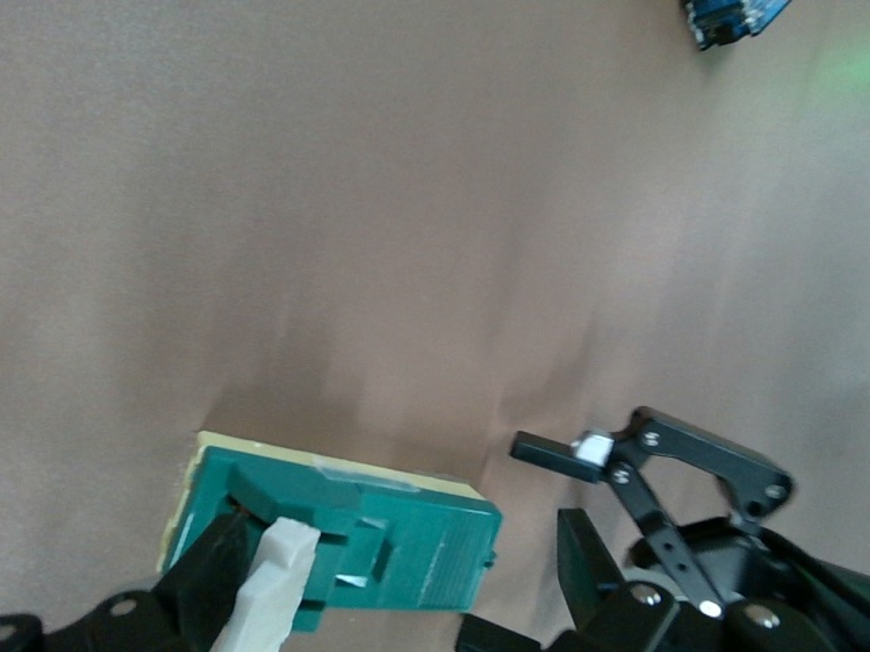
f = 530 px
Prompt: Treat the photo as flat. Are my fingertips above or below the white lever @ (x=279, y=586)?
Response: above

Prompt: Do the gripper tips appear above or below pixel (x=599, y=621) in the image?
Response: above

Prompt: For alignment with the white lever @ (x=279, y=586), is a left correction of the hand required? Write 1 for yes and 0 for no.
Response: 1

